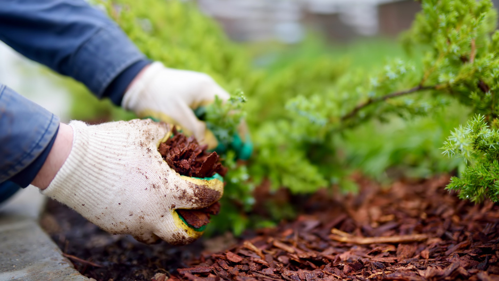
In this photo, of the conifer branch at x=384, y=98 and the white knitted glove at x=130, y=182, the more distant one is the conifer branch.
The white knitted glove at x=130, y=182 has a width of 11 cm.
